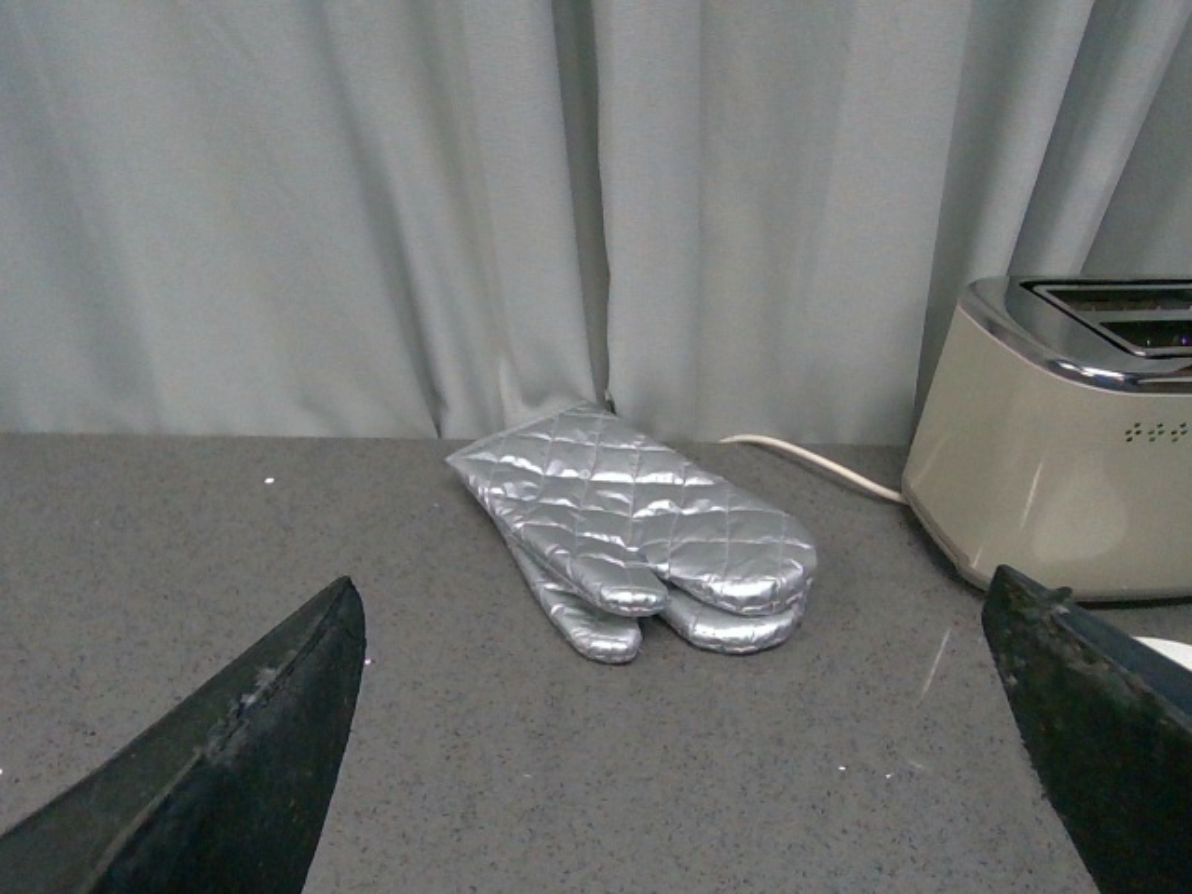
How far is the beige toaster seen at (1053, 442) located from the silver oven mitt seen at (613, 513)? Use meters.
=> 0.277
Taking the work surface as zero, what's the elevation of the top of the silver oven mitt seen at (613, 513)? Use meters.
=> 0.050
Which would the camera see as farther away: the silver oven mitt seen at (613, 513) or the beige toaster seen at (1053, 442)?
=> silver oven mitt
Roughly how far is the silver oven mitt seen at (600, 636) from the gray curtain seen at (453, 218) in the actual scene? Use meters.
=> 0.336
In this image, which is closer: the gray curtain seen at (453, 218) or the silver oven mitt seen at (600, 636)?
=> silver oven mitt
